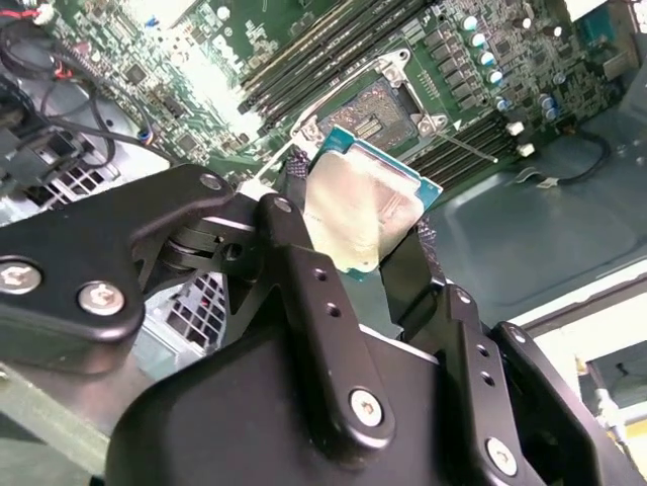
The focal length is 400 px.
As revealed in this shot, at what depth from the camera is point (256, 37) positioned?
0.272 metres

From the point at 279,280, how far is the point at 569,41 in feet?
0.949

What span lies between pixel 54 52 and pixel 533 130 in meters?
0.349

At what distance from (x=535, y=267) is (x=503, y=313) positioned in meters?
0.038

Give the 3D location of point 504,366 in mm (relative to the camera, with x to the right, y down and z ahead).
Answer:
(49, 33, 107)

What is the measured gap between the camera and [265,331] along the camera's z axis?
0.248 ft

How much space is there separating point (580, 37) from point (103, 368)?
0.329 meters

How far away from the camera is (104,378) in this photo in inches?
2.43

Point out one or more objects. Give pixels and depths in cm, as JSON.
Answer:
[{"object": "cpu", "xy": [369, 197], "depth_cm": 14.1}]

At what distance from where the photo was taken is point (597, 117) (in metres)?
0.288

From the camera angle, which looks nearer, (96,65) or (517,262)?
(517,262)

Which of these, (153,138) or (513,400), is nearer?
(513,400)

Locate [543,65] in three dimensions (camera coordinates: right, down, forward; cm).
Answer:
(15.4, -12.2, 27.5)

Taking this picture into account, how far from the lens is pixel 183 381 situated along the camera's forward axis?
0.059 metres

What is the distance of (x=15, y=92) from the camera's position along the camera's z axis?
0.246m

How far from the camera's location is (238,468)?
2.04 inches

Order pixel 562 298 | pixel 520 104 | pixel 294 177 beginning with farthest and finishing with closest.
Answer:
1. pixel 520 104
2. pixel 562 298
3. pixel 294 177

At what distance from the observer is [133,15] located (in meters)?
0.267
